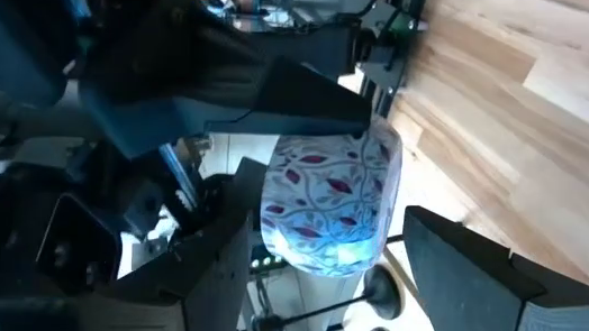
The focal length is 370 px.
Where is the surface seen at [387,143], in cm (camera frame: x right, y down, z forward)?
(3.1, -0.7, 12.0)

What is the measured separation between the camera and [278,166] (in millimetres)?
117

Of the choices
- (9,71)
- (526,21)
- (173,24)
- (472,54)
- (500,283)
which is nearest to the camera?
(500,283)

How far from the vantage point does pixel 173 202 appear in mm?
181

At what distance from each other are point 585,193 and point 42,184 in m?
0.45

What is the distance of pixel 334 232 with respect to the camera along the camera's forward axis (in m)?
0.11

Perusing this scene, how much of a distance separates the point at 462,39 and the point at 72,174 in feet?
1.64

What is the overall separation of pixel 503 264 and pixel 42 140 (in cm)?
16.6

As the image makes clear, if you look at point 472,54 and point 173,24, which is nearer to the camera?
point 173,24

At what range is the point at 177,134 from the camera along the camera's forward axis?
12.4 centimetres

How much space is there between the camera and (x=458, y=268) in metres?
0.08

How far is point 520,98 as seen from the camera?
16.37 inches

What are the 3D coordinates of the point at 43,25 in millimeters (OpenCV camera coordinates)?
(-66, -37, 97)

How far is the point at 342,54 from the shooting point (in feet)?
1.75

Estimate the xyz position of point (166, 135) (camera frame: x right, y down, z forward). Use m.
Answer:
(-0.043, -0.010, 0.123)

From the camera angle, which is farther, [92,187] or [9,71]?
[92,187]

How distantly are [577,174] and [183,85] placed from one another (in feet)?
1.36

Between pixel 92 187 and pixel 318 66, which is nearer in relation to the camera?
pixel 92 187

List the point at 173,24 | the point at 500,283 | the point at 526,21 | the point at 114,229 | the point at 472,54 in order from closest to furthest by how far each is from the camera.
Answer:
the point at 500,283 < the point at 173,24 < the point at 114,229 < the point at 526,21 < the point at 472,54

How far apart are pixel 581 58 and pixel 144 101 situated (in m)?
0.42

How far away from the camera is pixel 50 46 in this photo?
0.10 metres

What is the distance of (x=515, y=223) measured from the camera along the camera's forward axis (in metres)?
0.44

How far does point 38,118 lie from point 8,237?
0.05m
